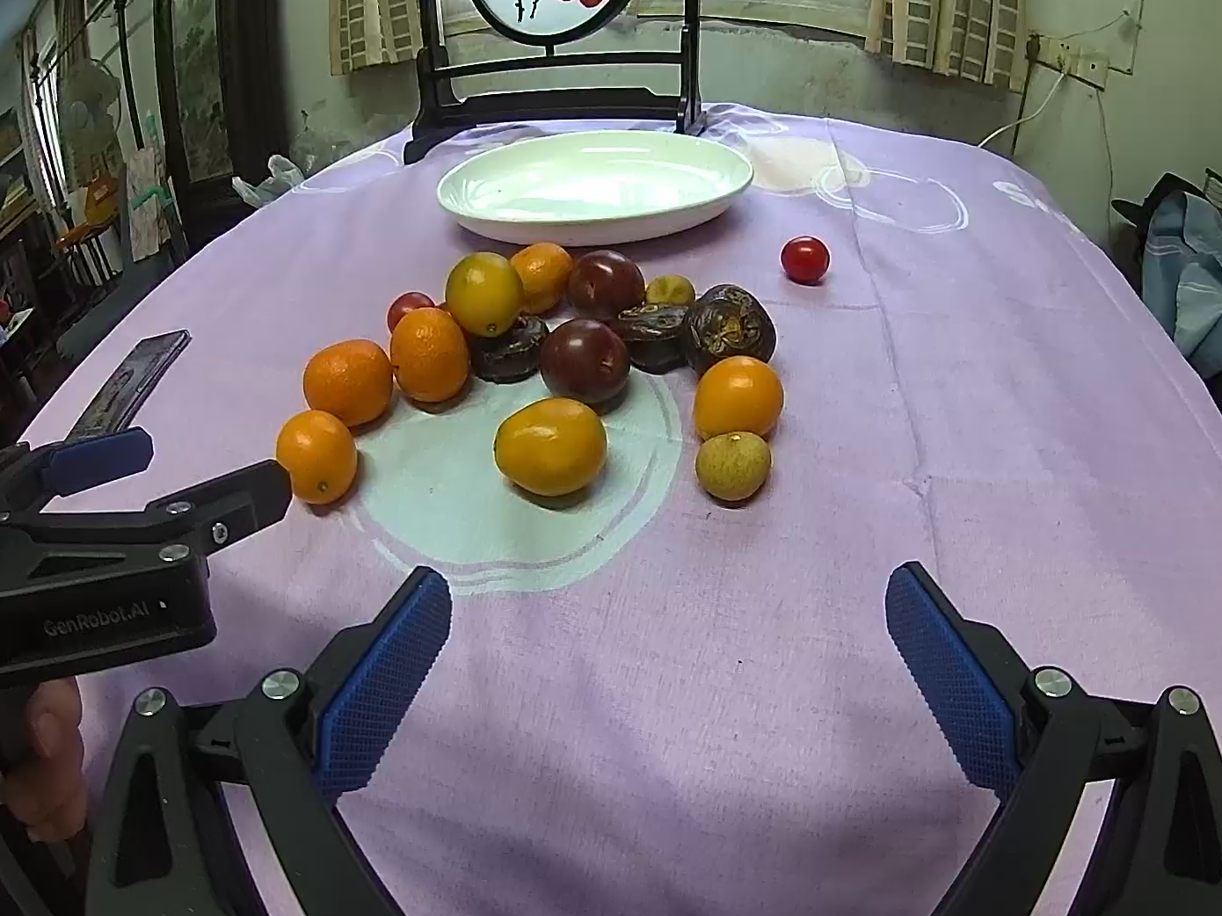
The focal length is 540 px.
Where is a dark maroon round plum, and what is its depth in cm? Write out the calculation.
Location: (582, 355)
Opposite edges: (540, 348), (628, 372)
Apparent size = √((628 - 540)² + (372 - 348)²) = 91 px
Physical size ≈ 3.9 cm
Distance from the camera = focal length × physical size / apparent size = 540 × 3.9 / 91 = 23.1 cm
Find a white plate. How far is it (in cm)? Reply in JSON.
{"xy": [578, 189], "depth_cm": 43.9}
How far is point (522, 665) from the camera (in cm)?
15.3
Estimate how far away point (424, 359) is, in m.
0.223
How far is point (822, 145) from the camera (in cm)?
52.1
